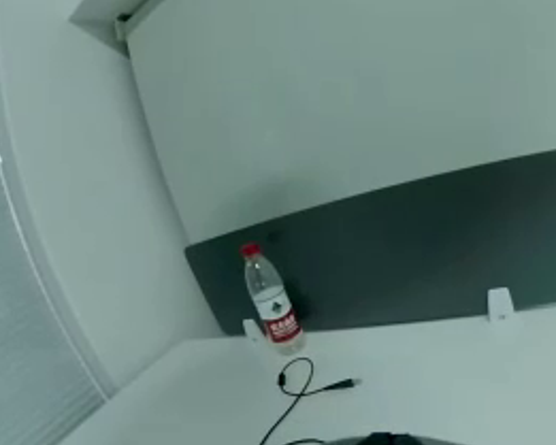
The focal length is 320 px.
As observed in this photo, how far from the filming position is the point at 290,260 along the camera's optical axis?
0.61 m

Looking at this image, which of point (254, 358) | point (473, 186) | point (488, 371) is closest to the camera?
point (488, 371)

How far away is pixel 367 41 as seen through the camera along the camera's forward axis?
61.4 cm

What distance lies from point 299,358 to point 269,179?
0.44 m

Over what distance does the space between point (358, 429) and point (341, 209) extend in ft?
1.09

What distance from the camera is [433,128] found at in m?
0.58

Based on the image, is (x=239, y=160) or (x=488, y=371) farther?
(x=239, y=160)

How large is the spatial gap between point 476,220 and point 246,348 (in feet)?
1.82

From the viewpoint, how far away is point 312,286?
0.60 meters

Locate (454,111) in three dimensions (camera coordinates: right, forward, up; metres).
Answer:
(0.321, 0.546, 0.226)

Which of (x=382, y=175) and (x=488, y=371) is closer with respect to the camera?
(x=488, y=371)

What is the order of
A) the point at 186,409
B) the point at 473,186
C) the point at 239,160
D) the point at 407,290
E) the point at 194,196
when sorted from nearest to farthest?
1. the point at 473,186
2. the point at 407,290
3. the point at 186,409
4. the point at 239,160
5. the point at 194,196

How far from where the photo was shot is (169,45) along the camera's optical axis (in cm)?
91.2

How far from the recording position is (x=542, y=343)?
12.15 inches

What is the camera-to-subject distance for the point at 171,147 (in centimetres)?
98.9

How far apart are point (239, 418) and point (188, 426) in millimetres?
105

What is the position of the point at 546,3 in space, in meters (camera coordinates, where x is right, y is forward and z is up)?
(0.437, 0.403, 0.435)

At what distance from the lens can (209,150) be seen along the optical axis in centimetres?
90.6

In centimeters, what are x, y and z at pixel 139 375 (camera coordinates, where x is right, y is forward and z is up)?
(-37.6, 79.6, -37.3)

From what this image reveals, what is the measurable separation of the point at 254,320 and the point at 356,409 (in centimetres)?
37.8

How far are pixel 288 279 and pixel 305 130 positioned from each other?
33.6 cm

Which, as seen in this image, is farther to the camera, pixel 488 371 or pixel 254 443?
pixel 254 443

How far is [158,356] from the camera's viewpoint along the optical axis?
90.0cm
